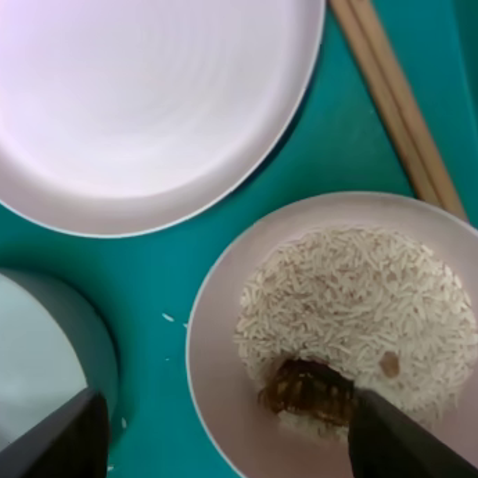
Suppose another picture is butted against this photo's right edge. Is the teal tray at x=457, y=36 nearer that shared border than the opposite edge?
Yes
Would nudging the camera rightward bring the teal tray at x=457, y=36 closer to the middle of the view?
Yes
